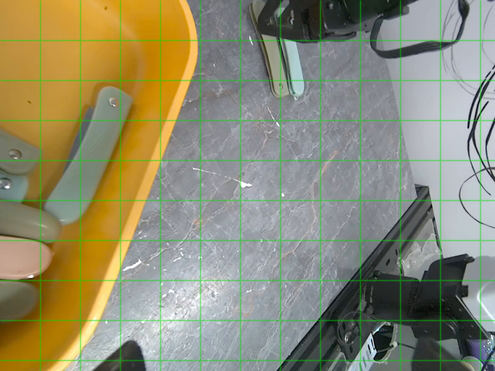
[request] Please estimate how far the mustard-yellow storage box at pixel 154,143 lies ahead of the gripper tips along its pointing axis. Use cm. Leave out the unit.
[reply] 10
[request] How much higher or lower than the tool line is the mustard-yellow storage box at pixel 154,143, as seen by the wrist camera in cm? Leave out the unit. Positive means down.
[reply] -3
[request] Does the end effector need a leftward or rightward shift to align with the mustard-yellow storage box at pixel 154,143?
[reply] left
